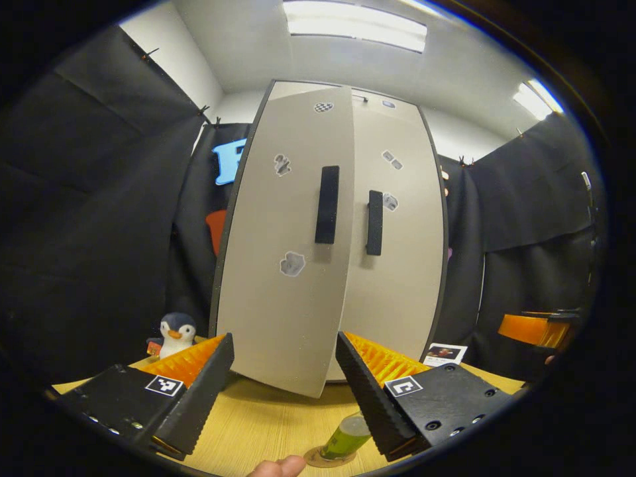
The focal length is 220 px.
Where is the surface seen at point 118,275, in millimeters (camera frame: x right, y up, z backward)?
(-815, -171, -579)

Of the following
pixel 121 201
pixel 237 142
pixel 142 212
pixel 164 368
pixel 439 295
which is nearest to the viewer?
pixel 164 368

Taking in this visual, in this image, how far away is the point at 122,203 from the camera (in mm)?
600

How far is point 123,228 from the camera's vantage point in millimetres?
617

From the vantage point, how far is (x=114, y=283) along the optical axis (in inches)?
21.77

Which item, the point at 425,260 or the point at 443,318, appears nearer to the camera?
the point at 425,260

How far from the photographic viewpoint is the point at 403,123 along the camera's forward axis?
1.773ft

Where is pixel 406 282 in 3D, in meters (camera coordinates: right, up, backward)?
(0.207, -0.113, -0.457)

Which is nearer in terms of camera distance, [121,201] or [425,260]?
[425,260]

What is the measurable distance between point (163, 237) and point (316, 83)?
104.6 cm

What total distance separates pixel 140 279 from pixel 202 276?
0.34 m

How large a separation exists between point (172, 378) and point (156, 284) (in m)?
1.04

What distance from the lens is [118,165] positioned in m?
0.54

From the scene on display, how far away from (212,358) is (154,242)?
1.01 meters

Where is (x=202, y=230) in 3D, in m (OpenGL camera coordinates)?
(-0.597, 0.048, -1.000)

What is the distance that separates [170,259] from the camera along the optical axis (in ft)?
3.03

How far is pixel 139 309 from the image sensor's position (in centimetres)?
67.3

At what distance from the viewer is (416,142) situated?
52.4 centimetres

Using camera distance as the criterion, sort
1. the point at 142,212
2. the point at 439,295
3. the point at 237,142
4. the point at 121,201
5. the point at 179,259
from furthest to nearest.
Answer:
the point at 237,142 → the point at 179,259 → the point at 142,212 → the point at 121,201 → the point at 439,295

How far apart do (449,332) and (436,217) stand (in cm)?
94.9

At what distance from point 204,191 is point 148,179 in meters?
0.34

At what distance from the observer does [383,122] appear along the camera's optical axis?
0.53 m

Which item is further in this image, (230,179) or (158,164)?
(230,179)
